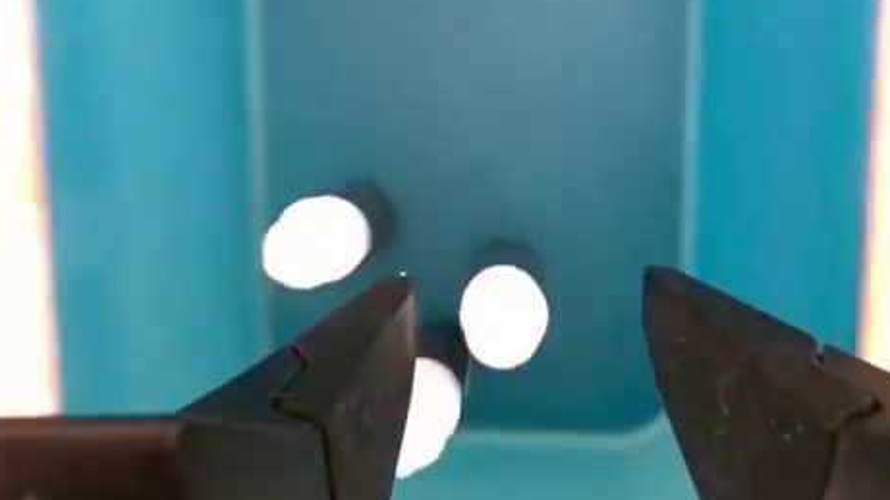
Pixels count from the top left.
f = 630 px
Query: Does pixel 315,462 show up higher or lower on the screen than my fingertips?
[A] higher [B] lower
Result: [B] lower
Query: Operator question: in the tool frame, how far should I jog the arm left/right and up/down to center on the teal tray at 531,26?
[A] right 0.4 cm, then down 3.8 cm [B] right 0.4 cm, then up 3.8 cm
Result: [B] right 0.4 cm, then up 3.8 cm
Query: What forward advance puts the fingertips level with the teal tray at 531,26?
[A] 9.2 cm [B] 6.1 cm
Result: [B] 6.1 cm
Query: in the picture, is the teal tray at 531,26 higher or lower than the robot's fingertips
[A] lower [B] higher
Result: [B] higher
